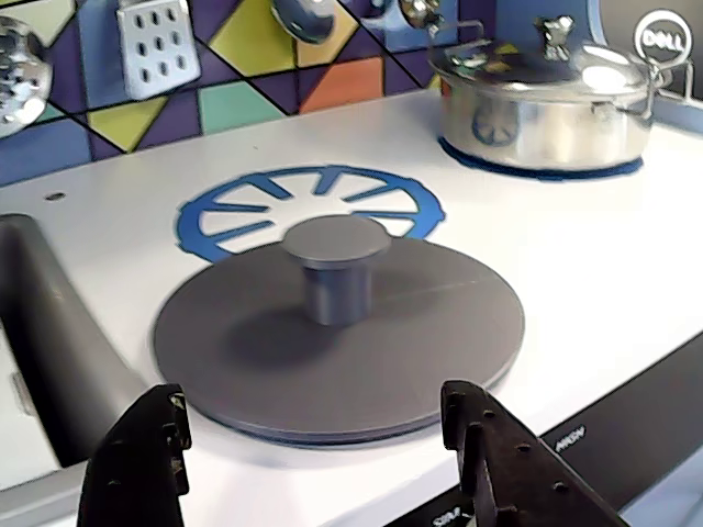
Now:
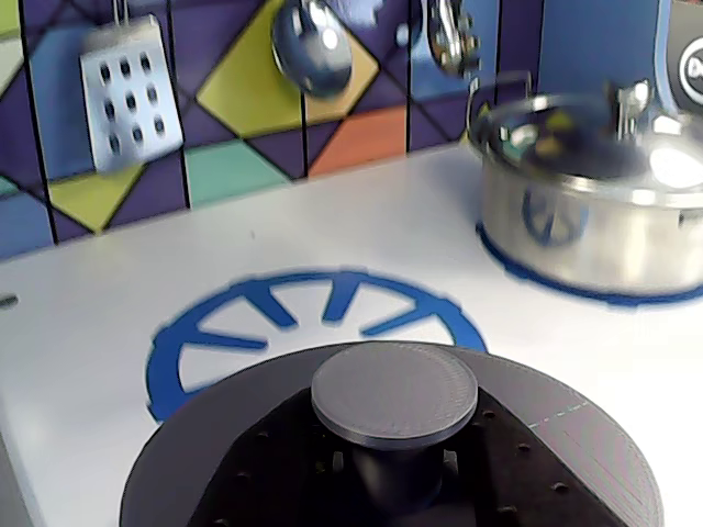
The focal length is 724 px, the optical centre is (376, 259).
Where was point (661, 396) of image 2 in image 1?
[573, 227]
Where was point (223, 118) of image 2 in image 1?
[231, 61]
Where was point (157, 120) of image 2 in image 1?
[179, 58]
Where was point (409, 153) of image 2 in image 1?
[384, 95]
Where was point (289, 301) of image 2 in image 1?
[285, 184]
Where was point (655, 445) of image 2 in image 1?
[564, 251]
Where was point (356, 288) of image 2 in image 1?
[337, 175]
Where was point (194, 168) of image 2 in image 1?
[207, 102]
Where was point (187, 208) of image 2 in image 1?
[200, 134]
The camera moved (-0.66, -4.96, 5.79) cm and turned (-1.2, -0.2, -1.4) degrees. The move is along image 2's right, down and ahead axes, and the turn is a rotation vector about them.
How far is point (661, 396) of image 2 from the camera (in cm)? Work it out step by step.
In image 1: (573, 227)
Lens distortion: too large to triangulate
Depth ~ 18.2 cm
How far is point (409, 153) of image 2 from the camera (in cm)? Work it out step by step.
In image 1: (384, 95)
Lens distortion: small
With the camera's turn undone = (384, 95) rotated by (1.2, 0.2, 1.4) degrees = (391, 79)
Parallax in y = 79 - 153 = -74 px
Pixels from centre = 79 - 259 = -180 px
Depth = (focal length * move down - pixels from centre * move ahead) / parallax = (724 * (-4.96) - (-180) * 5.79) / (-74) = (-3591.04 - (-1042.2)) / (-74) = -2548.84 / (-74) = 34.4 cm
